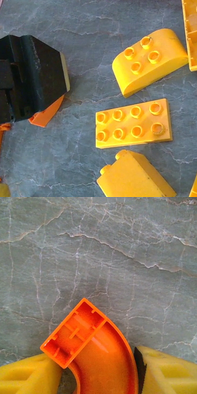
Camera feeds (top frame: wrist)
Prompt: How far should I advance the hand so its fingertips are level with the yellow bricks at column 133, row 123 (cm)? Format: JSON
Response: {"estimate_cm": 7.9}

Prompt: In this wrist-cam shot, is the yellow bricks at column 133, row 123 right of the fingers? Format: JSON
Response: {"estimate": true}

